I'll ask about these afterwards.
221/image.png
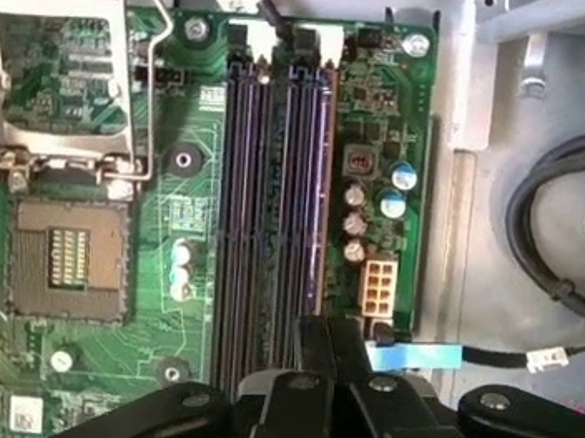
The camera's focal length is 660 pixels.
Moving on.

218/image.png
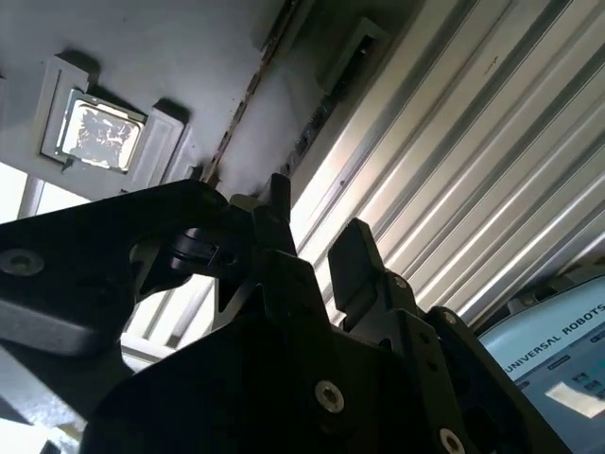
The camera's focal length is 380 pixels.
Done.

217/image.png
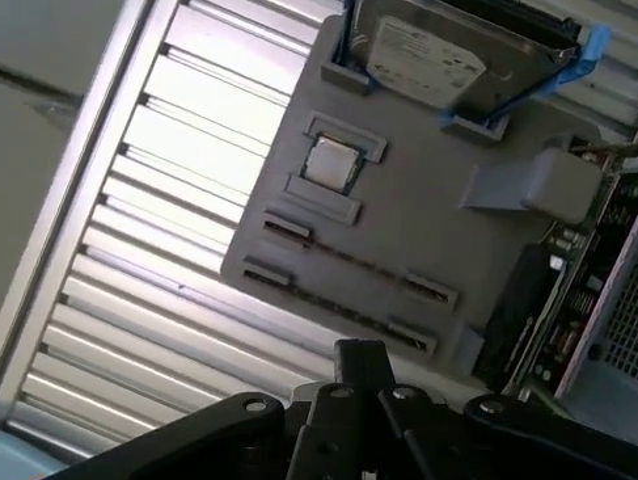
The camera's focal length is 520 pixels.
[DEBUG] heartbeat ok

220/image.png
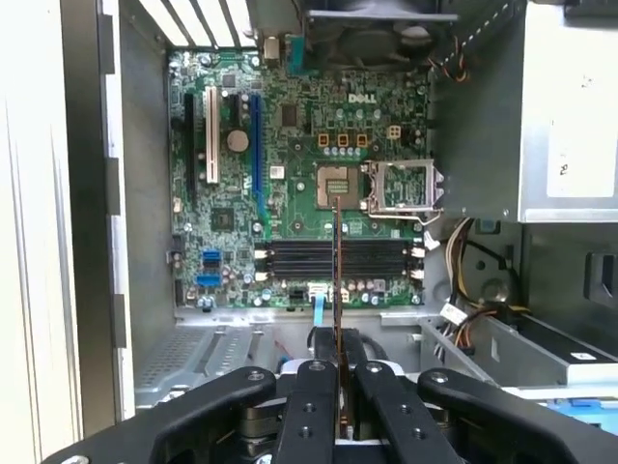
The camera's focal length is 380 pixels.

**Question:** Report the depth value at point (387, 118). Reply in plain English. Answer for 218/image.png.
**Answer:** Around 20.9 cm.

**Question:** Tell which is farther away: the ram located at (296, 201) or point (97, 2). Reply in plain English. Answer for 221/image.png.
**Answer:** The ram located at (296, 201) is the farther one.

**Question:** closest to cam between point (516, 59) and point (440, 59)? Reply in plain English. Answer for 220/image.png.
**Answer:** Looks like point (516, 59).

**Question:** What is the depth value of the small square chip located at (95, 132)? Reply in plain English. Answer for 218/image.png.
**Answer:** Depth: 18.8 cm.

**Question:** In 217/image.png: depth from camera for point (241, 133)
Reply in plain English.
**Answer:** I'd say 37.3 cm.

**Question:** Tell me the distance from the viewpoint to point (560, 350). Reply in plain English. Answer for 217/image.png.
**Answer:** It's about 34.1 cm away.

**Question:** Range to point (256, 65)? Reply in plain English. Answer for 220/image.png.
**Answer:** 35.1 cm, roughly.

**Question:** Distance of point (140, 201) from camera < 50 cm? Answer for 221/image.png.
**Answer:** yes

